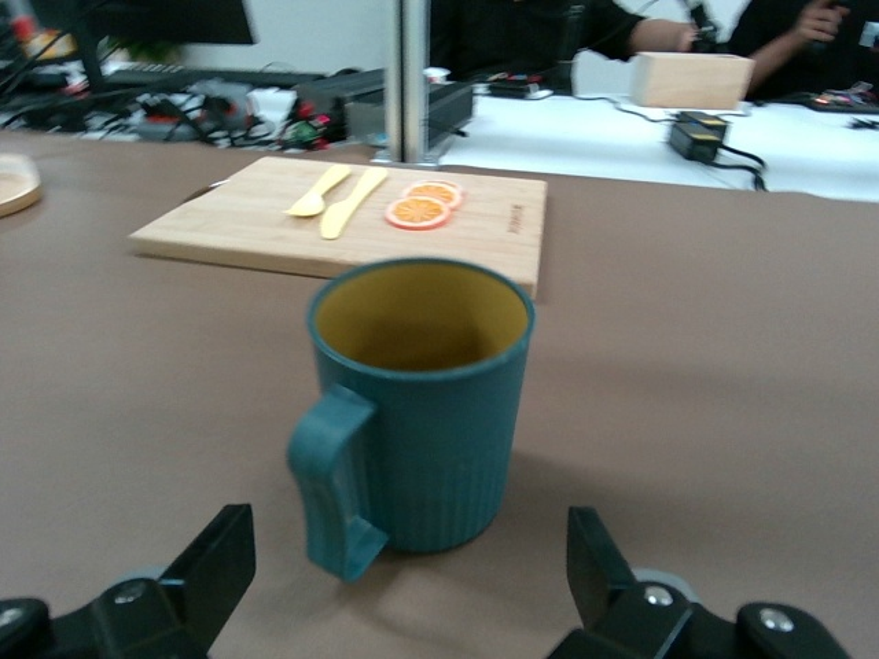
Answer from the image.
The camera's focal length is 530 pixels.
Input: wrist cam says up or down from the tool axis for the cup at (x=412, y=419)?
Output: Up.
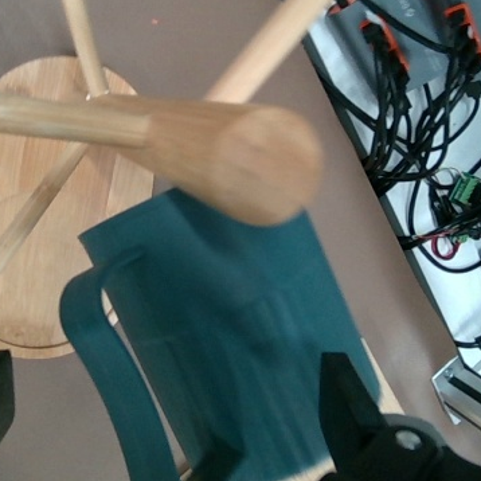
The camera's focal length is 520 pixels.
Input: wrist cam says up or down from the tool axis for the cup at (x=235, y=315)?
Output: Up.
